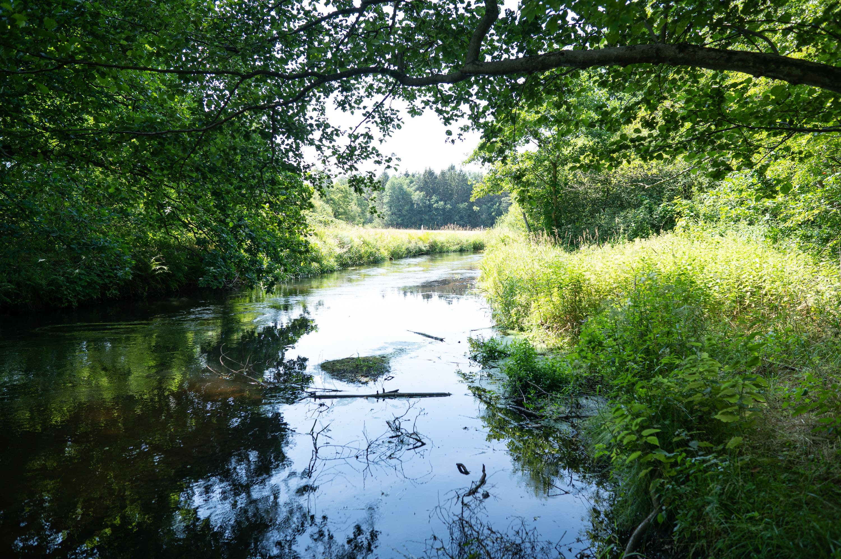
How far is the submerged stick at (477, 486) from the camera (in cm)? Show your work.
Endpoints: (484, 464), (463, 497)
Actual size ≈ 37.5 cm
Apparent size = sqrt((484 - 463)^2 + (497 - 464)^2) = 39 px
Focal length ≈ 420 px
Depth = focal length * actual size / apparent size = 420 * 37.5 / 39 = 403.8 cm
